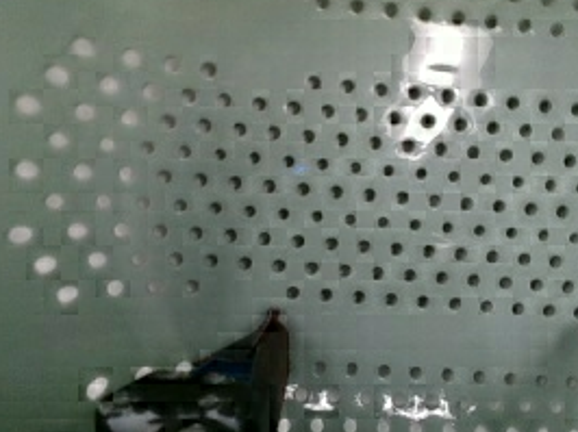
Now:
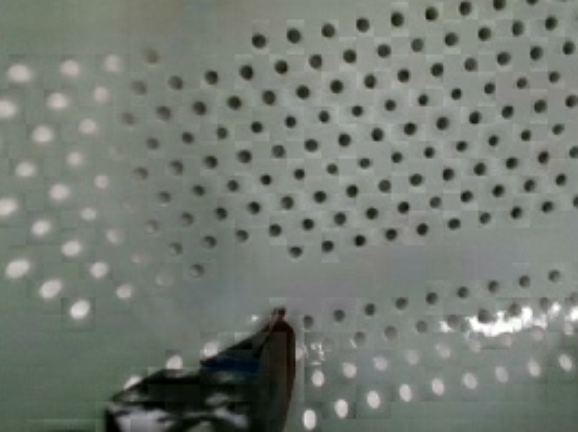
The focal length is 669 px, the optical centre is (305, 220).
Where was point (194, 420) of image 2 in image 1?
on the gripper
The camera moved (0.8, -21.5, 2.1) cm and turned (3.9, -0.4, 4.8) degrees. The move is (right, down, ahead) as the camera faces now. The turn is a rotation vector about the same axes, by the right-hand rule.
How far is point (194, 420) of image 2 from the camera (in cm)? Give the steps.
Match in image 1: it moves with the camera, so can't triangulate
Depth by eye ≈ 10.6 cm
